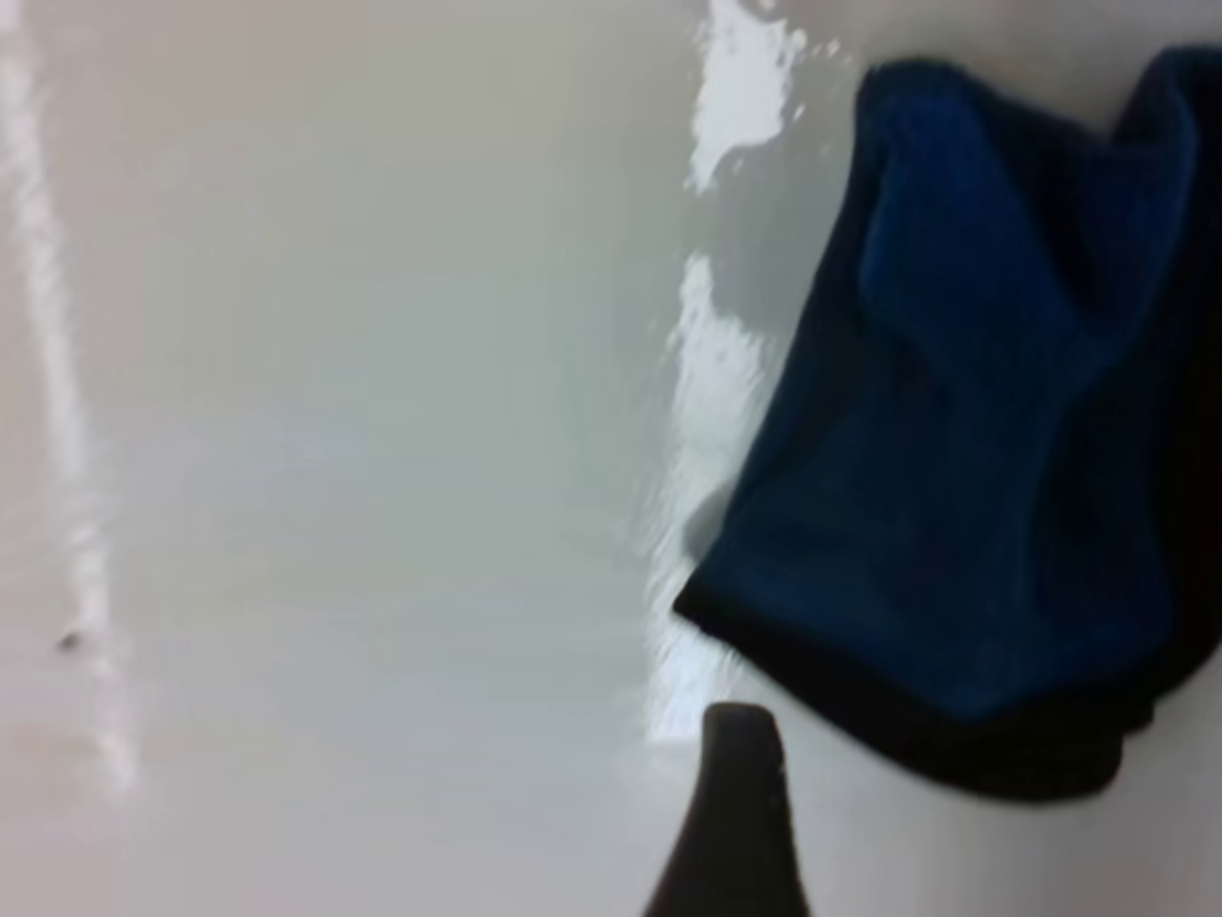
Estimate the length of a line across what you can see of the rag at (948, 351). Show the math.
Real size ≈ 13.2 cm
Edge pixels: (948, 63), (948, 784)
Size in the image = 784 - 63 = 721 px
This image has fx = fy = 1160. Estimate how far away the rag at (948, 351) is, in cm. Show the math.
Distance = focal length × real size / size in the image = 1160 × 13.2 / 721 = 21.2 cm
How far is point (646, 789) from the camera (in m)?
0.26
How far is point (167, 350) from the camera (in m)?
0.23
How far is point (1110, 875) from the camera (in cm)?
25.6
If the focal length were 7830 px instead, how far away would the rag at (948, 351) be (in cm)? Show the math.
Distance = focal length × real size / size in the image = 7830 × 13.2 / 721 = 143.4 cm
